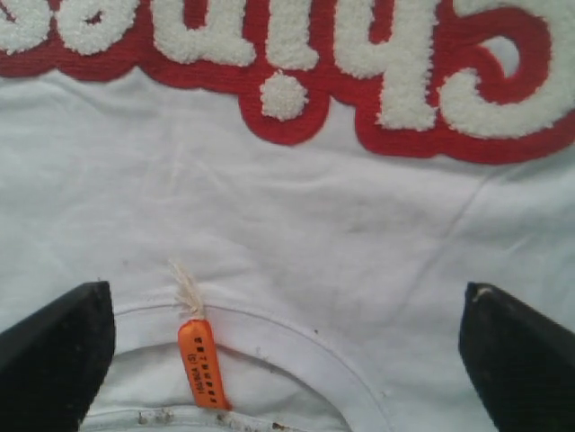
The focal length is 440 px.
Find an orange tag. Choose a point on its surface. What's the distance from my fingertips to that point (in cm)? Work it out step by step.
Where the fingertips would meet: at (292, 314), depth ≈ 12.0 cm
Orange tag: at (202, 364), depth ≈ 19.2 cm
Ahead = object depth - fingertip depth = 19.2 - 12.0 = 7.2 cm
Right of the fingertips ≈ -3.8 cm
Down from the fingertips ≈ 4.1 cm
Distance = √(ahead² + right² + down²) = √(7.2² + (-3.8)² + 4.1²) = 9.1 cm
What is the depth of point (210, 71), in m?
0.19
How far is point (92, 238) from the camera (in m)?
0.20
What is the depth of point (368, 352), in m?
0.20
